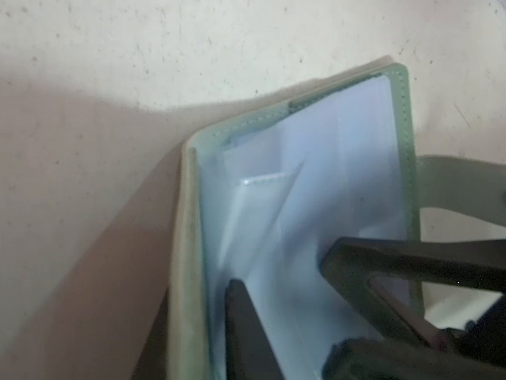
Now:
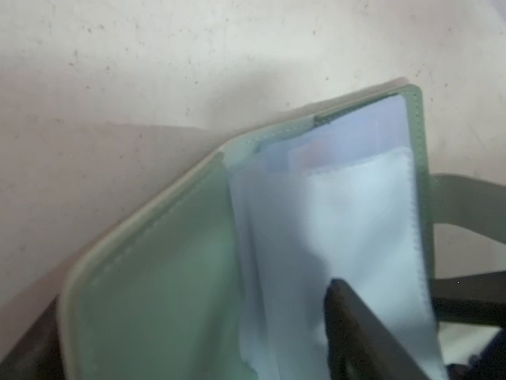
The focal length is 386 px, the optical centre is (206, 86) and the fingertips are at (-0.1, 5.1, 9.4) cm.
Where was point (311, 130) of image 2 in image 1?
[285, 117]
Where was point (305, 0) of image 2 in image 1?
out of view
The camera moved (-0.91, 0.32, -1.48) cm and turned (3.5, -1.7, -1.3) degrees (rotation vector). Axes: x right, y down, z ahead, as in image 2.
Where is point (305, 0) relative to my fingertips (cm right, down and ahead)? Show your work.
Match in image 1: out of view, so can't triangulate
Depth ≈ 13.1 cm
Right of the camera ≈ 3.3 cm
Down from the camera ≈ -2.7 cm
Offset = (right, down, depth) - fingertips = (3.3, -2.7, 13.1) - (-0.1, 5.1, 9.4) = (3.4, -7.8, 3.7) cm
Between the fingers? no
